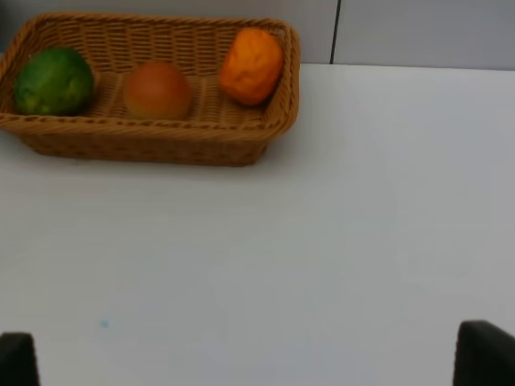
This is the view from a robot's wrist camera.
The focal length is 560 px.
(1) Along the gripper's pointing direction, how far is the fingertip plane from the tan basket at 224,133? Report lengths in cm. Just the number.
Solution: 38.3
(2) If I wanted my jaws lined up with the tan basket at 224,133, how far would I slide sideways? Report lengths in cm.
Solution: left 0.5
